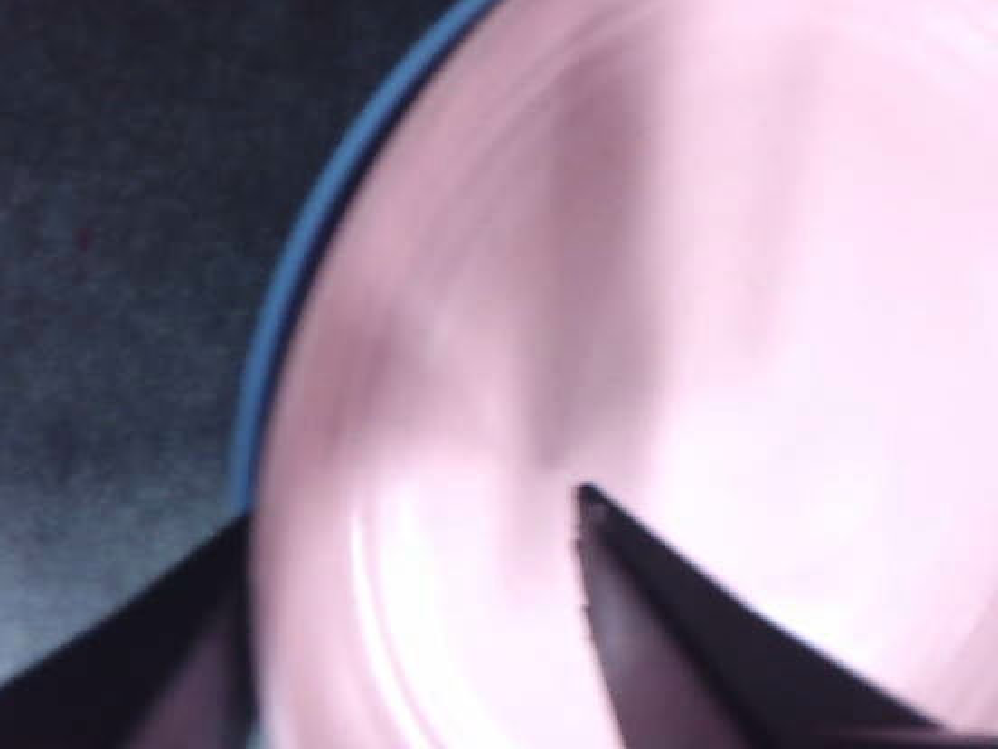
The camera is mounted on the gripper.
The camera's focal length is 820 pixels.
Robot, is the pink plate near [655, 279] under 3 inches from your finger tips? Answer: yes
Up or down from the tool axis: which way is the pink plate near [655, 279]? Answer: up
